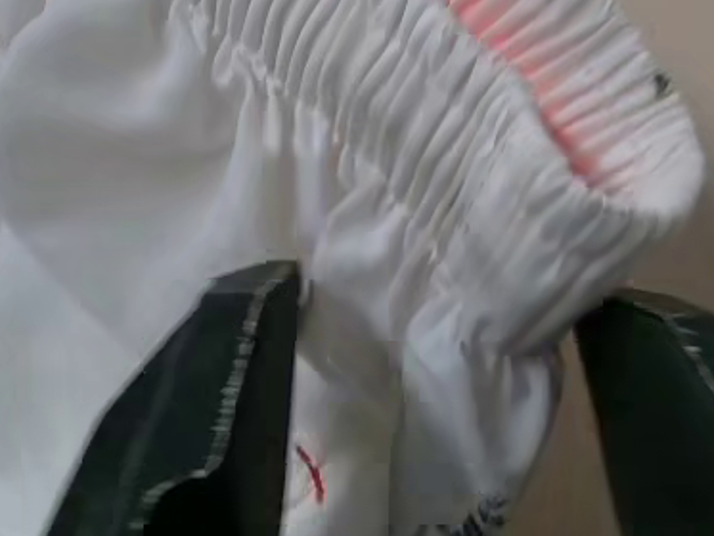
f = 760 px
Prompt: Could you check which is nearer to the camera, point column 309, row 43 or point column 247, row 362?
Response: point column 247, row 362

